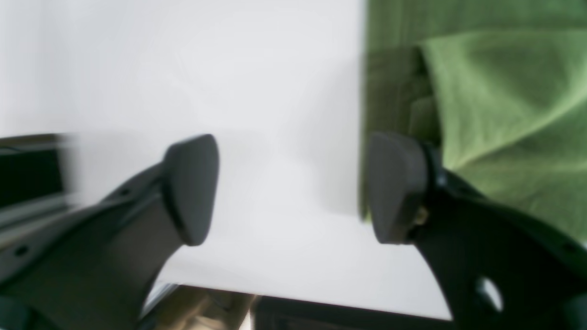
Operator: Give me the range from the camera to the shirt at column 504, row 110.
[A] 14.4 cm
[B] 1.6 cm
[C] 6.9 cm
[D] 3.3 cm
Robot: A
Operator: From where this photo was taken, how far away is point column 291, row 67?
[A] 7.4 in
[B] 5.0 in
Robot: A
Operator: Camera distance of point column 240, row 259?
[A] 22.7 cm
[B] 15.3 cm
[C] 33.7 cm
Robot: A
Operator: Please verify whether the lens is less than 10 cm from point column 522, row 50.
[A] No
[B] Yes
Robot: A
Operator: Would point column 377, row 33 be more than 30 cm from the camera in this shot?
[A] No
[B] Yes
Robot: A
